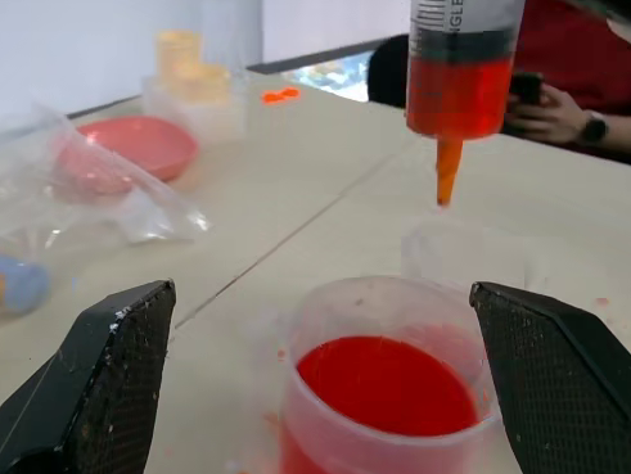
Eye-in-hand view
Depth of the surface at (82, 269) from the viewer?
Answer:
~38.9 cm
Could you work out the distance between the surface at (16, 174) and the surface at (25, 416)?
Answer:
~45.4 cm
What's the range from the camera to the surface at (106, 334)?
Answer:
~6.8 cm
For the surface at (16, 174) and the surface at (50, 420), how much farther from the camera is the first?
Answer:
~38.1 cm
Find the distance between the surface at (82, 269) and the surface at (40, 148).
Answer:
~14.6 cm
